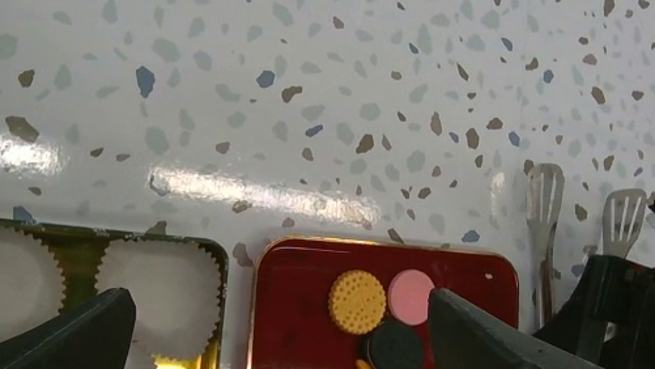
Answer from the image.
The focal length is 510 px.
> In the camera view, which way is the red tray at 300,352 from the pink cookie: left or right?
Left.
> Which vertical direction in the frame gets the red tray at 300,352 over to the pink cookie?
Up.
